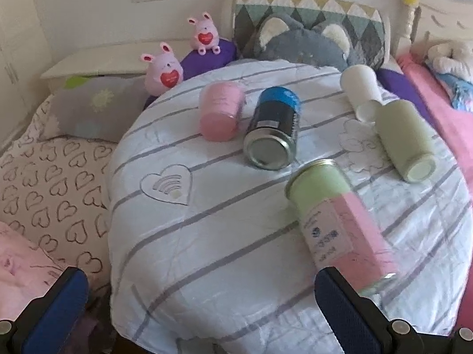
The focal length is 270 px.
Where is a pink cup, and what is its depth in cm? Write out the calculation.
Pixel: (224, 98)
Edge pixels: (199, 111), (241, 112)
Apparent size = sqrt((241 - 199)^2 + (112 - 111)^2) = 42 px
Real size: about 5.5 cm
Distance from the camera = focal length * real size / apparent size = 270 * 5.5 / 42 = 35.4 cm
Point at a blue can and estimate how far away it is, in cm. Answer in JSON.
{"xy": [273, 130], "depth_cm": 28.8}
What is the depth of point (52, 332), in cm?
7.3
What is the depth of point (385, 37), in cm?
80.9
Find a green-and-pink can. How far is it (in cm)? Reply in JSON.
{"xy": [342, 236], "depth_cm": 19.5}
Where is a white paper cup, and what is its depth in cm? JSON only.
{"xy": [359, 84], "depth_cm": 36.7}
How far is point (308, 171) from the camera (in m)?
0.25
